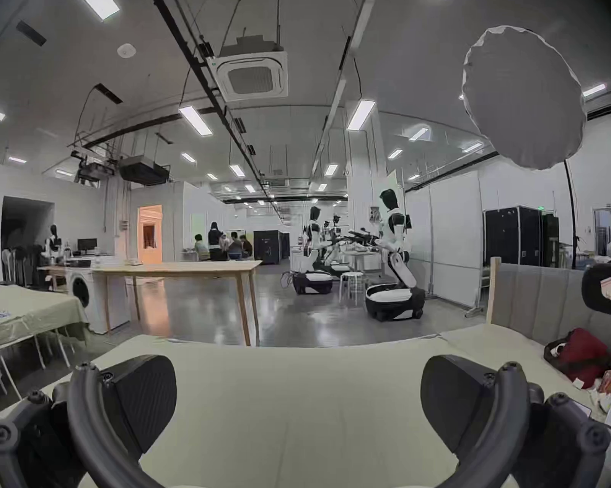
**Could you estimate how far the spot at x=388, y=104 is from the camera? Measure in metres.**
Estimated at 5.568 metres.

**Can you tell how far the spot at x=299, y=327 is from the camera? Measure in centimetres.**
Roughly 231.1 centimetres from the viewpoint.

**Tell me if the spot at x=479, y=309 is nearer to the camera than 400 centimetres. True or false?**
True.

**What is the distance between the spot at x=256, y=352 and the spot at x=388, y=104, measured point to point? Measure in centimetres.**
Around 731.5 centimetres, point to point.

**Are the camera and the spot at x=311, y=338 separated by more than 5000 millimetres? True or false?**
False.

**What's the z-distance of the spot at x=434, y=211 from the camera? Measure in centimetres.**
Approximately 296.9 centimetres.

